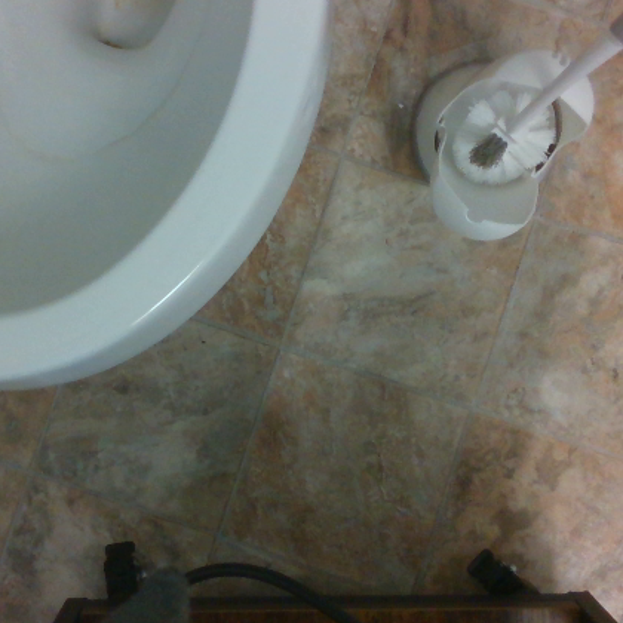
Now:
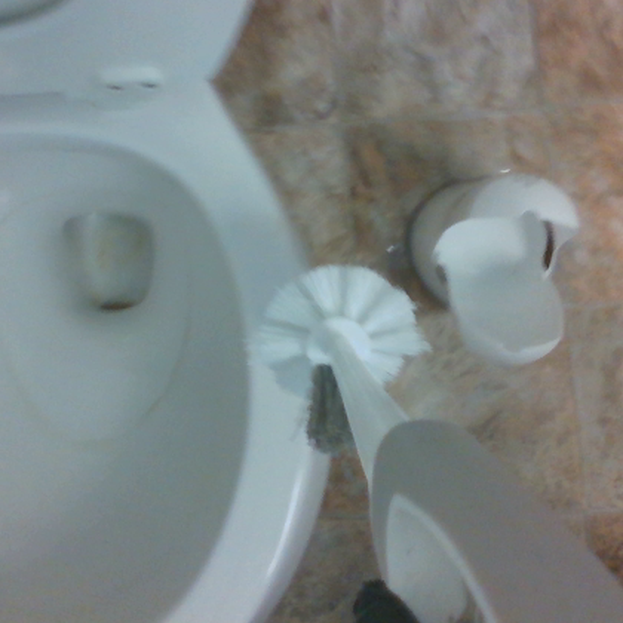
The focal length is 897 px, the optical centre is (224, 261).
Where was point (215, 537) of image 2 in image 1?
[139, 243]
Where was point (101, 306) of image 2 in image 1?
[99, 39]
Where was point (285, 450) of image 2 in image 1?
[237, 184]
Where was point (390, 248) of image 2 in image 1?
[400, 104]
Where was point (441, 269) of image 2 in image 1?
[440, 132]
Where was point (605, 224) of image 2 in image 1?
[608, 157]
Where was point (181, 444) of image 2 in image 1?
[135, 175]
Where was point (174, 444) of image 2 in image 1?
[128, 173]
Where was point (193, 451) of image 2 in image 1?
[144, 183]
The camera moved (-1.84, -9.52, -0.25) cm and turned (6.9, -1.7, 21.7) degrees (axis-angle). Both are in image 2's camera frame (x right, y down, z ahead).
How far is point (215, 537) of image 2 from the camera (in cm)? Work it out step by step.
Match in image 1: (139, 243)
Lens distortion: small
Corrected for the turn = (139, 243) rotated by (-6.9, 1.7, -21.7) degrees = (184, 377)
Disparity in y = 377 - 537 = -160 px
Pixels from centre = 377 - 261 = 116 px
Depth = (focal length · move down - pixels from centre · move ahead) / disparity = (897 · (-9.52) - 116 · (-0.25)) / (-160) = (-8539.44 - (-29)) / (-160) = -8510.44 / (-160) = 53.2 cm
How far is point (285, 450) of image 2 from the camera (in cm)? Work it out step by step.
Match in image 1: (237, 184)
Lens distortion: small
Corrected for the turn = (237, 184) rotated by (-6.9, 1.7, -21.7) degrees = (254, 285)
Disparity in y = 285 - 450 = -165 px
Pixels from centre = 285 - 261 = 24 px
Depth = (focal length · move down - pixels from centre · move ahead) / disparity = (897 · (-9.52) - 24 · (-0.25)) / (-165) = (-8539.44 - (-6)) / (-165) = -8533.44 / (-165) = 51.7 cm
